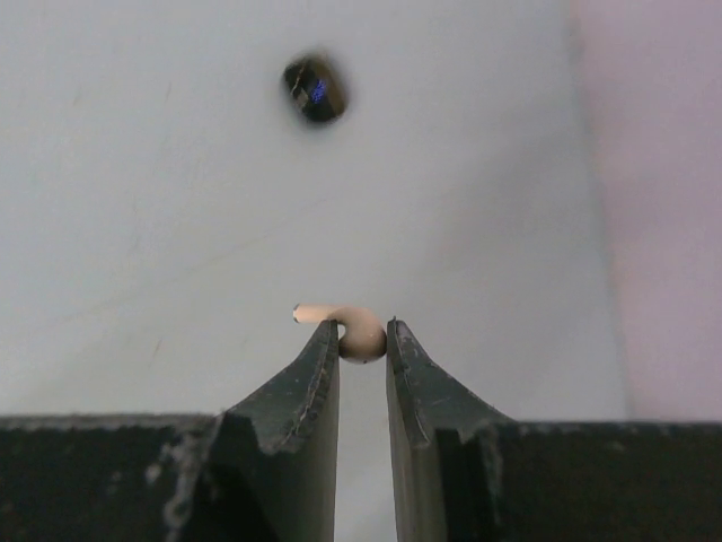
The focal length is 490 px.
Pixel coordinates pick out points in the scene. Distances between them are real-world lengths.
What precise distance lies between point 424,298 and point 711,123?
0.35m

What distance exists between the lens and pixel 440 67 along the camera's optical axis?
0.46m

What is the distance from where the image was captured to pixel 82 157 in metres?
0.31

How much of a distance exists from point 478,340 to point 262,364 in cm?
23.8

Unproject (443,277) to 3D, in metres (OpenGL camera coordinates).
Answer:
(0.082, -0.006, -0.479)

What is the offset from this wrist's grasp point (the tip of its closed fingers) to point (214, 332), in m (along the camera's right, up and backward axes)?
(-0.110, -0.028, -0.213)

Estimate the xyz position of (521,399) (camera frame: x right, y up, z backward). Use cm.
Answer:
(18.4, -14.7, -55.3)

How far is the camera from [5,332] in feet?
0.97

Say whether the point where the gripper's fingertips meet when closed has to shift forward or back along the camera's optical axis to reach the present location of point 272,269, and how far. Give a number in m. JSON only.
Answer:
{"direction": "forward", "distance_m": 0.235}

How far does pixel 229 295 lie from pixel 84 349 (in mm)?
102

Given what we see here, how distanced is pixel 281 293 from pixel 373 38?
23.3 centimetres

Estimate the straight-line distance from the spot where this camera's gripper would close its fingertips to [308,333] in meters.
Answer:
0.26

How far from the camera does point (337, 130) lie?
0.41 m

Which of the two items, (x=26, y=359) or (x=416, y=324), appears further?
(x=416, y=324)

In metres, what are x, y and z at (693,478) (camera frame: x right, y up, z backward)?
(0.022, -0.013, -0.031)

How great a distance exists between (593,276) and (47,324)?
586 millimetres

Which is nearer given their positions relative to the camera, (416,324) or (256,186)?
(256,186)

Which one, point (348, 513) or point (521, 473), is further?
point (348, 513)

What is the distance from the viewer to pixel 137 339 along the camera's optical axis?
1.098 ft

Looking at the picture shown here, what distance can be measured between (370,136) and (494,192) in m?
0.16

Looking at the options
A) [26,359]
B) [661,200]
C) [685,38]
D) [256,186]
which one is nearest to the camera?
[26,359]

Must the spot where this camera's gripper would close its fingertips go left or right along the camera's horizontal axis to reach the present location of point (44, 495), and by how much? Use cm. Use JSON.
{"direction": "left", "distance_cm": 2.1}

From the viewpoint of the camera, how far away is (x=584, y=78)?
583 mm

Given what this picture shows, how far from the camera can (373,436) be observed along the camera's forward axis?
44.5 cm

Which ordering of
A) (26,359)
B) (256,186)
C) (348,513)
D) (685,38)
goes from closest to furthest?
(26,359) < (256,186) < (348,513) < (685,38)

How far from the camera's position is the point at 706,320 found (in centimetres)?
57.2

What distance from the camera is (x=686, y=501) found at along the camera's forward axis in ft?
0.10
